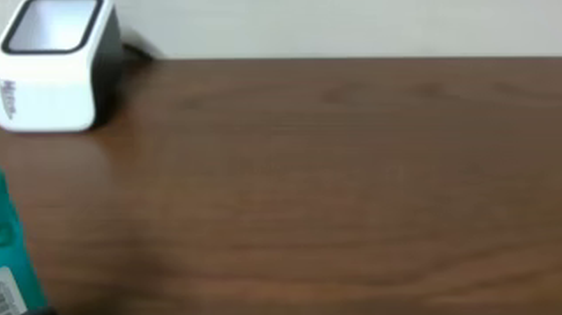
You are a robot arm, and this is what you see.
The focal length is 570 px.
Query: Distance of the surface at (29, 131) from the lens?
Result: around 50.1 centimetres
Query: What depth would a depth sensor at the camera report for the surface at (222, 39)?
Result: around 60.9 centimetres
Query: Do you think the surface at (244, 213) or the surface at (85, 62) is closer to the camera?
Result: the surface at (244, 213)
